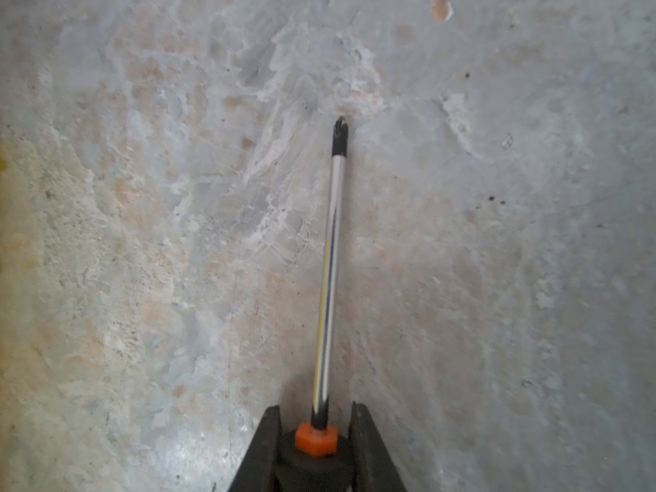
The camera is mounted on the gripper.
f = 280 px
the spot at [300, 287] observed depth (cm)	10.2
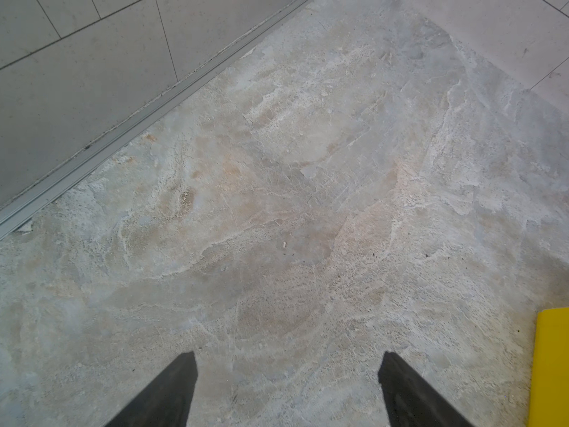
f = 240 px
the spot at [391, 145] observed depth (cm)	27.4
